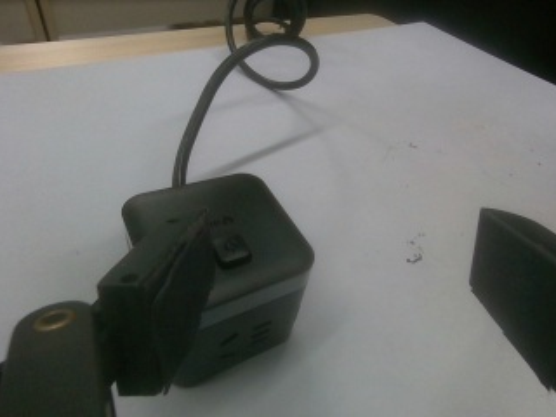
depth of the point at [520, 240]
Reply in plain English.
It's 7.6 cm away.
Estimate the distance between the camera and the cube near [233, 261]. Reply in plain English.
Estimated at 13.3 cm.
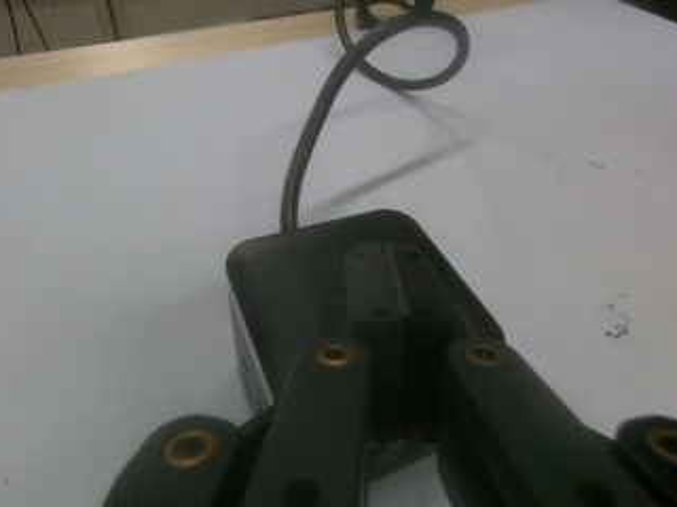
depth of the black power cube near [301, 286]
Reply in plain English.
It's 11.9 cm away.
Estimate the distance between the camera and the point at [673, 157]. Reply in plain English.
Estimated at 29.5 cm.
